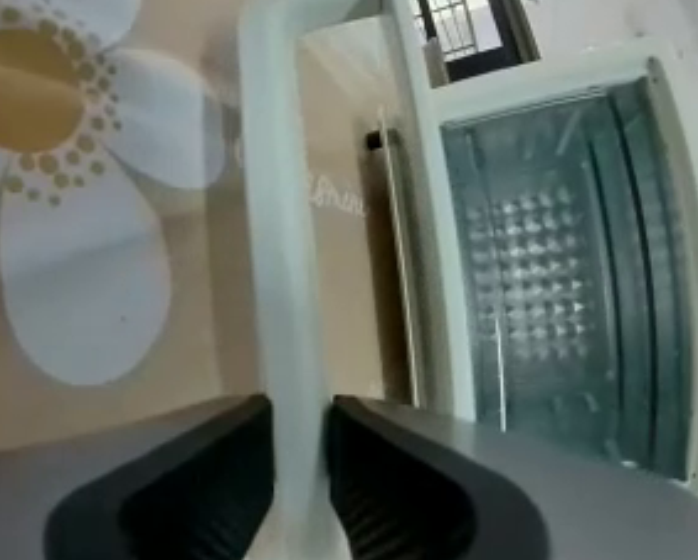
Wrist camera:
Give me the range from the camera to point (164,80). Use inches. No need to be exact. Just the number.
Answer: 5
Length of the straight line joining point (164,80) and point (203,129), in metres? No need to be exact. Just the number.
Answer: 0.03
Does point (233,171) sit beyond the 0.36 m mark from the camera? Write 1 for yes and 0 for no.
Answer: 0
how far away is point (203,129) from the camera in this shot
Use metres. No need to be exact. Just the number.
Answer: 0.16
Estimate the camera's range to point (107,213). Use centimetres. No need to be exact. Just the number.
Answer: 12
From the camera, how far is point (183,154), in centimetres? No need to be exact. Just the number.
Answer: 15
